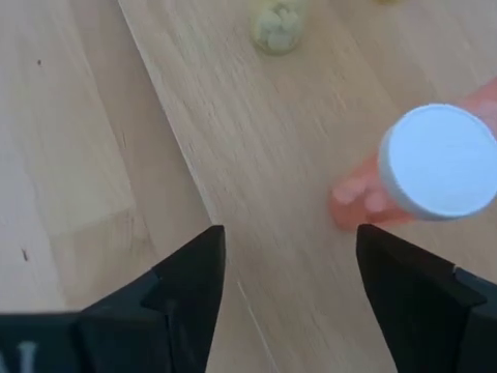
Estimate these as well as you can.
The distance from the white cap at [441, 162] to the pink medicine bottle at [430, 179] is 0.5 centimeters.
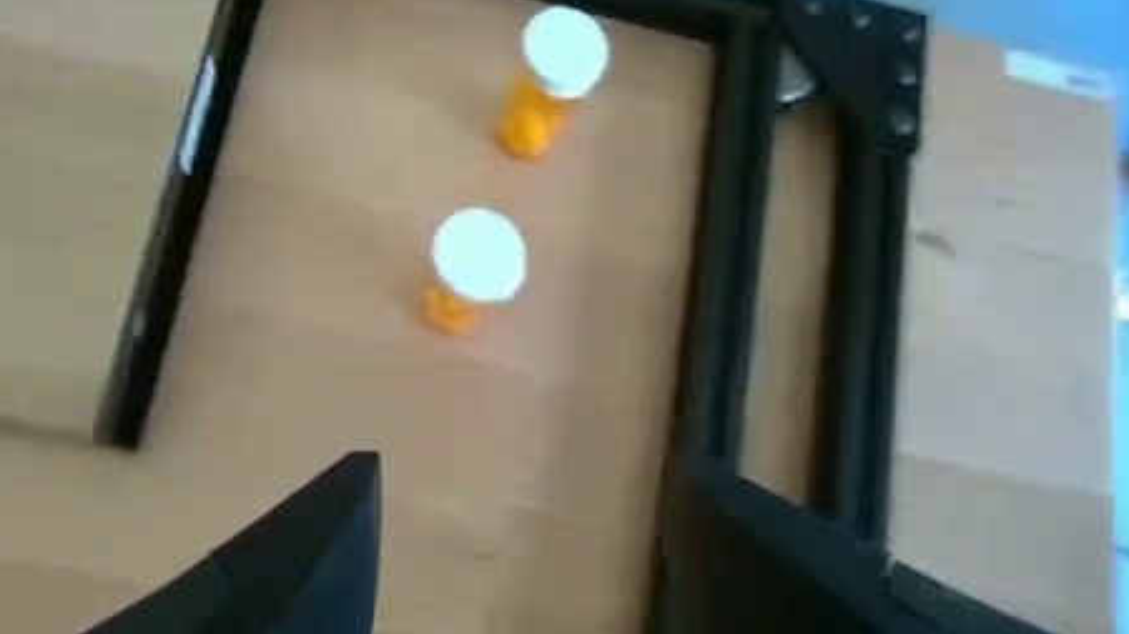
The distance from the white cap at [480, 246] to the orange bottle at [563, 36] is 7.6 centimeters.
